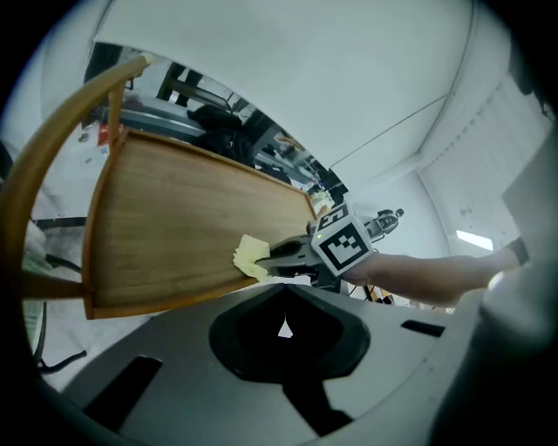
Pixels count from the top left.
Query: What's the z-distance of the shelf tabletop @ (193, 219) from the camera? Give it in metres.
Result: ~0.198 m
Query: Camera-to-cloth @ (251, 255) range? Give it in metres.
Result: ~0.237 m
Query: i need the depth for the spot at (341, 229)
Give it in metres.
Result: ~0.154 m
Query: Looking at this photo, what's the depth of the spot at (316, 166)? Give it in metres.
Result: ~2.435 m
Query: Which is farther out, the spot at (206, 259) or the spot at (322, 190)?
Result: the spot at (322, 190)
